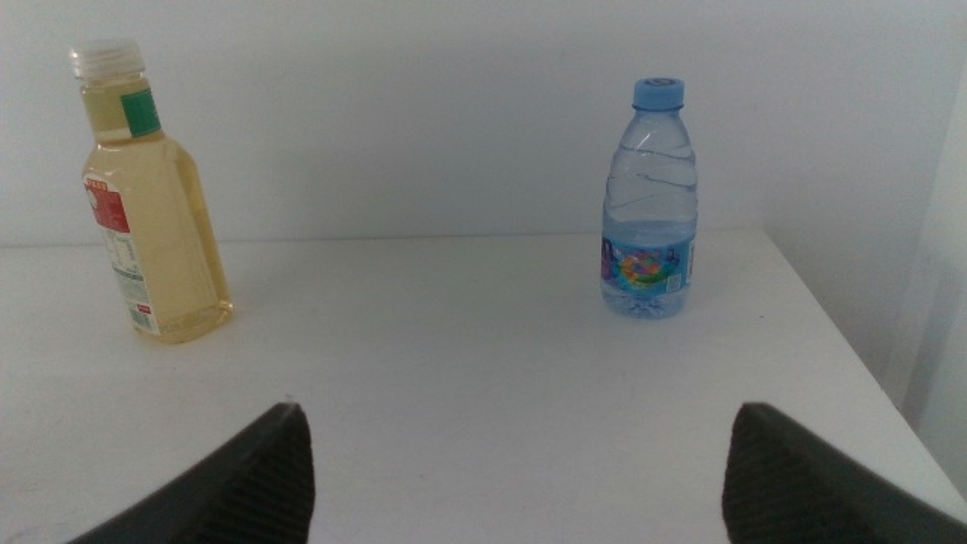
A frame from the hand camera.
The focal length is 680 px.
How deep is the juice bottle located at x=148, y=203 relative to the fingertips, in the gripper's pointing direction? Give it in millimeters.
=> 336 millimeters
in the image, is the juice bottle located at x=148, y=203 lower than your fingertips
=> No
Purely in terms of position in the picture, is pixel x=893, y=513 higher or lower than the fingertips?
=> Lower
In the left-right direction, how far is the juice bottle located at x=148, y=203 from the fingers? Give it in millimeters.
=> Left by 227 millimeters
